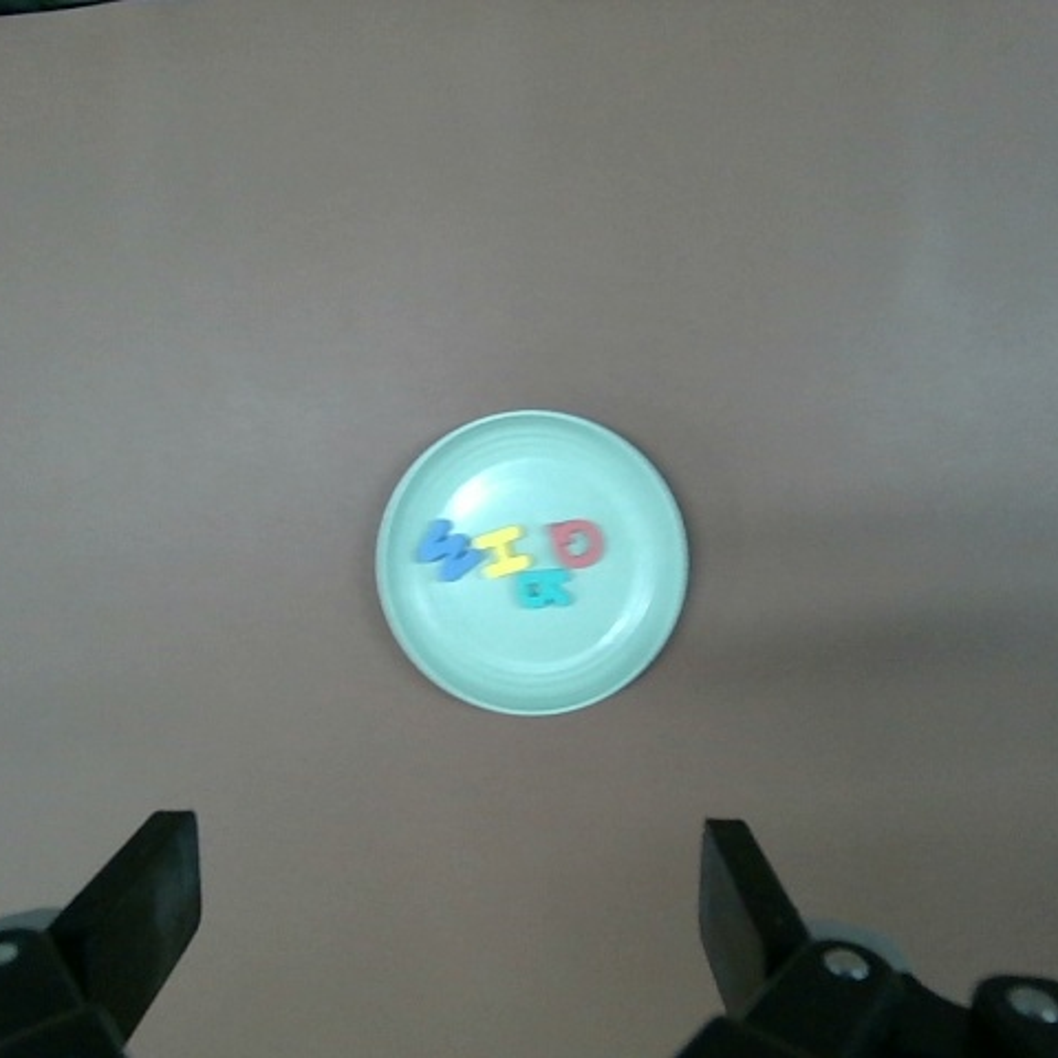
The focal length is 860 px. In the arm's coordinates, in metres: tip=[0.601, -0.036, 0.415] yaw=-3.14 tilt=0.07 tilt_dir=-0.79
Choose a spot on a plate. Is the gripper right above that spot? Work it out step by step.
Plate: at (530, 549)
Going straight down, the gripper lands at: (522, 608)
Error right in the picture ≈ 0.006 m
Error up in the picture ≈ 0.039 m
Picture right, in the arm's axes = (cos(yaw), sin(yaw)) = (cos(-3.14), sin(-3.14)) = (-1.000, -0.002)
Picture up, in the arm's axes = (-sin(yaw), cos(yaw)) = (0.002, -1.000)
Move = error right × picture right + error up × picture up = 0.006 × (-1.000, -0.002) + 0.039 × (0.002, -1.000) = (-0.006, -0.039) m
Goal = tip + move = (0.601, -0.036) + (-0.006, -0.039) = (0.595, -0.075) m
Length of the move = √((-0.006)² + (-0.039)²) = 0.039 m
Lined up (within 0.02 m)? 0.039 ≥ 0.02, so no
